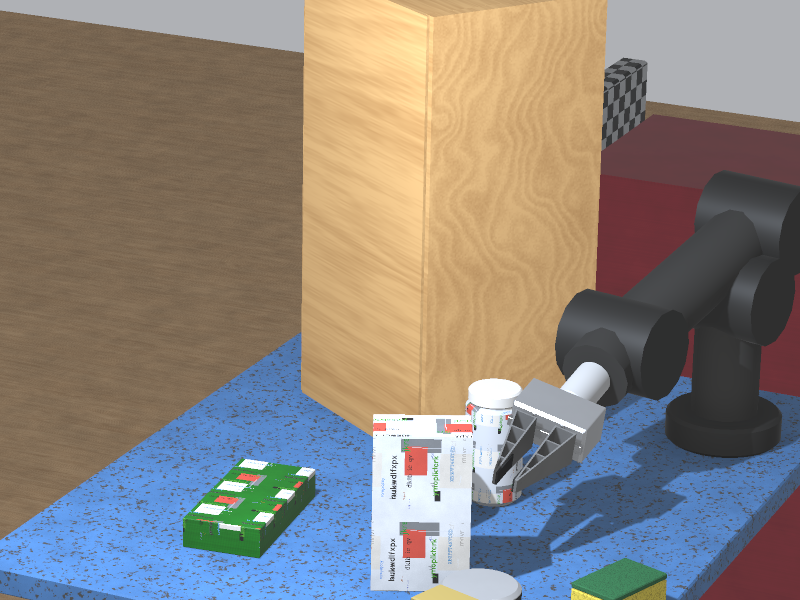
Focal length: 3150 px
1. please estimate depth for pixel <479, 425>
Approx. 3.45m.
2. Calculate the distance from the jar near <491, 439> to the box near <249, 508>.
Approx. 0.28m.
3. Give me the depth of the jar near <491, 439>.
Approx. 3.45m.
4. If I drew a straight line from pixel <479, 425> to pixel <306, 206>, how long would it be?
Approx. 0.41m.
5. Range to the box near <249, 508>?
Approx. 3.38m.
